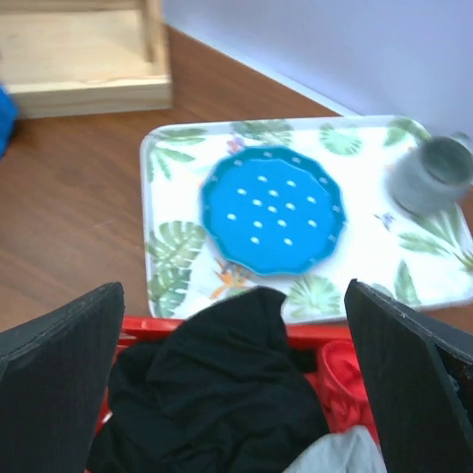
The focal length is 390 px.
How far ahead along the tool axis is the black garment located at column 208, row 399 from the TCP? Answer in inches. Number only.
1.4
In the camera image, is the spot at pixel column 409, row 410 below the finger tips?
yes
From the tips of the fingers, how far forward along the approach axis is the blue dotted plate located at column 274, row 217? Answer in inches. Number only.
11.0
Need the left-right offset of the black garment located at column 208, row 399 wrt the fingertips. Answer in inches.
left by 1.0
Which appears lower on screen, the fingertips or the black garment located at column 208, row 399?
the black garment located at column 208, row 399
